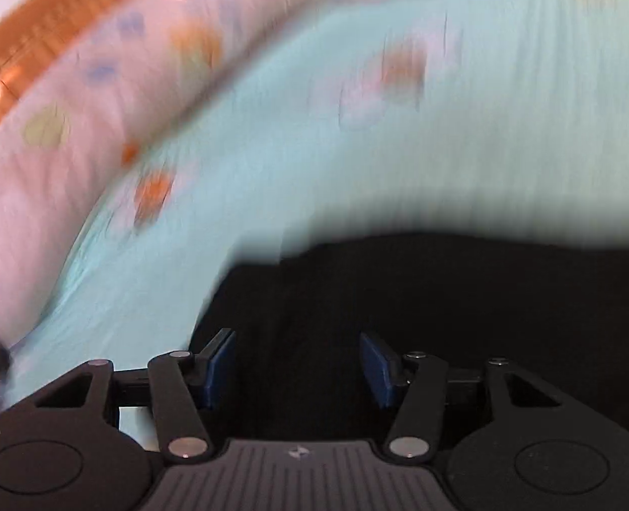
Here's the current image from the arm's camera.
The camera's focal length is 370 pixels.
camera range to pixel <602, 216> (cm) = 16
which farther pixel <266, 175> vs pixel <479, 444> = pixel <266, 175>
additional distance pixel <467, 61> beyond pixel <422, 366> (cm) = 21
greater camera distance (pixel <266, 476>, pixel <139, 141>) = pixel <139, 141>
